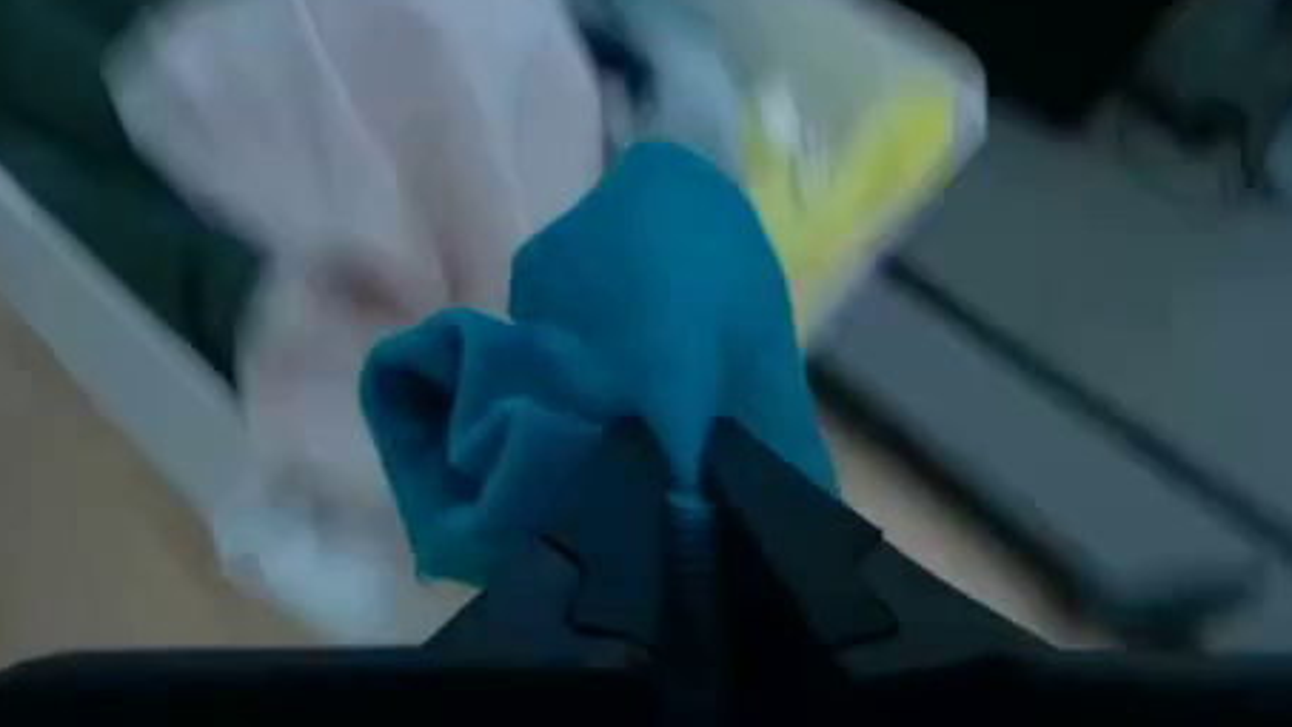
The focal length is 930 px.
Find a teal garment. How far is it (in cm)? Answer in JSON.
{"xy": [646, 334], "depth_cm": 10.4}
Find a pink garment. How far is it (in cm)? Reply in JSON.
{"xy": [355, 86], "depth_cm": 27.9}
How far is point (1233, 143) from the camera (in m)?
2.245
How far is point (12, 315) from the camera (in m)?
0.473
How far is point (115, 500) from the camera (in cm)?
42.5
